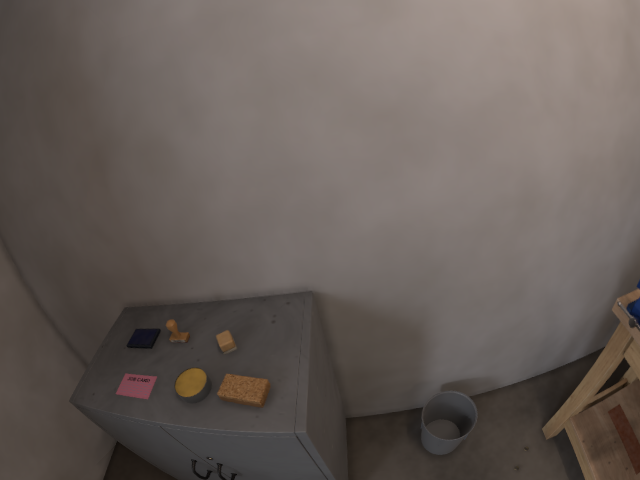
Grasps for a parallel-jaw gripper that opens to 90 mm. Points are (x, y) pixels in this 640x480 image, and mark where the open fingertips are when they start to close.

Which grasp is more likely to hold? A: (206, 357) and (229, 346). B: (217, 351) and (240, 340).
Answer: B

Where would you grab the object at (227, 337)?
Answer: [[218, 349], [237, 340]]

